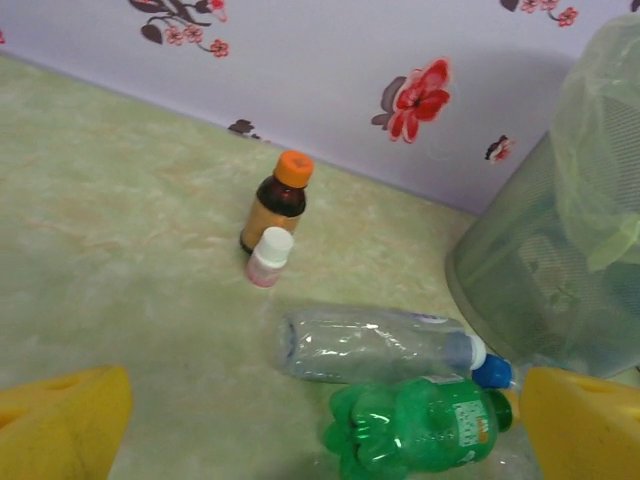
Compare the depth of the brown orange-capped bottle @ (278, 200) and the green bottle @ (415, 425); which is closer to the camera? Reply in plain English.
It looks like the green bottle is nearer.
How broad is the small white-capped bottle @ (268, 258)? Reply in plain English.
Close to 2.7 centimeters.
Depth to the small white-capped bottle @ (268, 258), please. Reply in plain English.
I'd say 31.4 centimeters.
